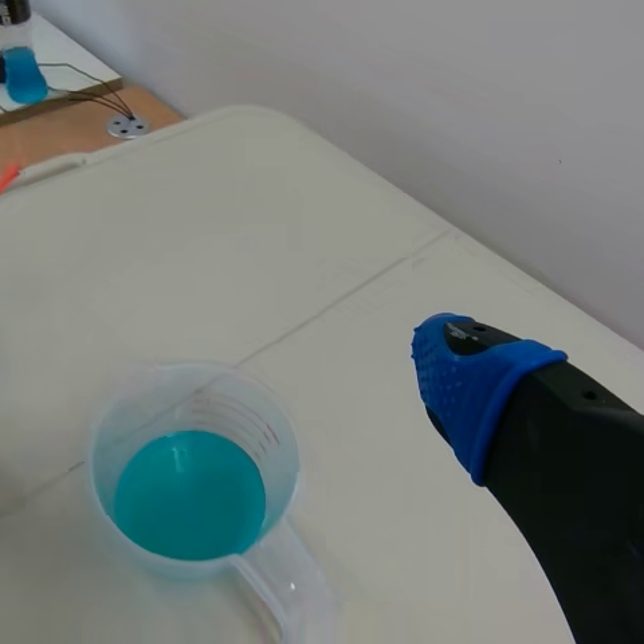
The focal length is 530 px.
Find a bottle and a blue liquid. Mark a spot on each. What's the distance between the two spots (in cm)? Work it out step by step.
Bottle: pixel (15, 47), depth ≈ 88.2 cm
Blue liquid: pixel (23, 79), depth ≈ 91.3 cm
Offset across the image ≈ 4.1 cm
Depth offset = 91.3 − 88.2 = 3.1 cm
Distance = √(offset across the image² + depth offset²) = √(4.1² + 3.1²) = 5.1 cm
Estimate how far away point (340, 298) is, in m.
0.406
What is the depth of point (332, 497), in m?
0.307
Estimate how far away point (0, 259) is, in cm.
40.4
